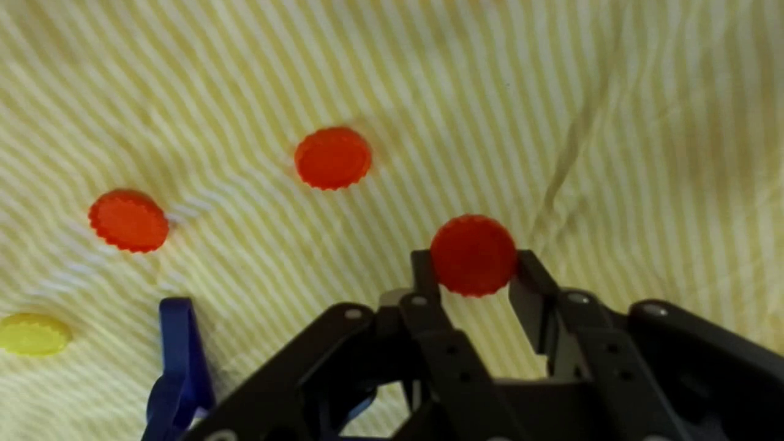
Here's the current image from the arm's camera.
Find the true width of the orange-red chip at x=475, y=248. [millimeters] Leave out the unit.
28
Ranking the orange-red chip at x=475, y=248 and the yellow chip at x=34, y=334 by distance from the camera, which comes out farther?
yellow chip
